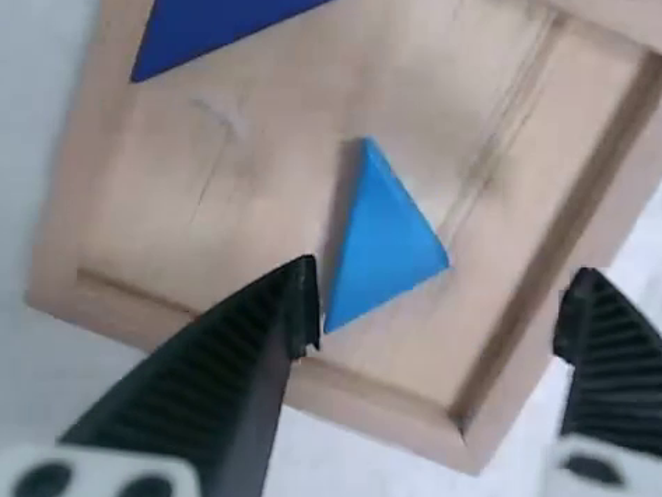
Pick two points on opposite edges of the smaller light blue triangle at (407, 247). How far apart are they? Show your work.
Actual size ≈ 2.3 cm
Edges: (345, 235), (446, 256)
Size in pixels = √((446 − 345)² + (256 − 235)²) = 103 px
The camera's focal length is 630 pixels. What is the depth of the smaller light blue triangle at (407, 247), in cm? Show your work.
Distance from the camera = focal length × actual size / size in pixels = 630 × 2.3 / 103 = 14.1 cm
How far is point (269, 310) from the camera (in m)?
0.107
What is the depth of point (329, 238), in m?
0.142
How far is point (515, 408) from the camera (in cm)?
15.1
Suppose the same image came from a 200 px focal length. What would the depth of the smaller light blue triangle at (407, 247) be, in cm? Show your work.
Distance from the camera = focal length × actual size / size in pixels = 200 × 2.3 / 103 = 4.5 cm
